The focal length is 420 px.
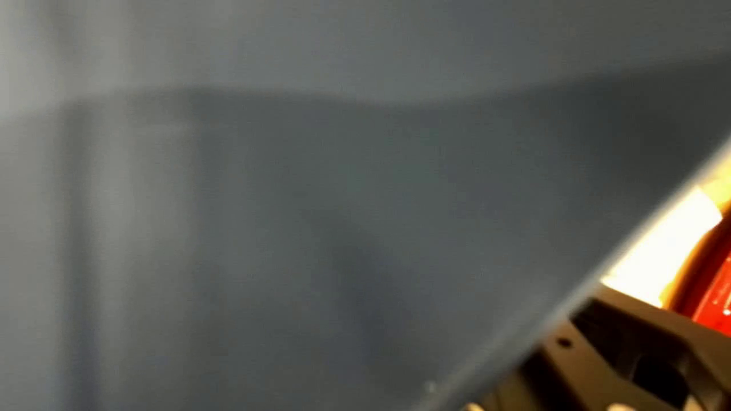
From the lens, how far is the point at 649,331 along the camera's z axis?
0.101 m

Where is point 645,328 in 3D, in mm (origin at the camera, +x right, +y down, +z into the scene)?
(68, 30, 102)

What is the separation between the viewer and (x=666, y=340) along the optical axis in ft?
0.322

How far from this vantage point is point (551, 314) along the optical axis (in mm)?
101

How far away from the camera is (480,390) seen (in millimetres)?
74

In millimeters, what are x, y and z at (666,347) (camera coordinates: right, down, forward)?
(70, 33, 97)

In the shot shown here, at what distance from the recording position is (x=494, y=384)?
3.04 inches

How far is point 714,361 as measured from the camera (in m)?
0.092

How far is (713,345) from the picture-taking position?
0.318 feet

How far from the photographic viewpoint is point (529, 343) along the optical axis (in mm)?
93

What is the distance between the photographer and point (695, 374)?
9.2 centimetres
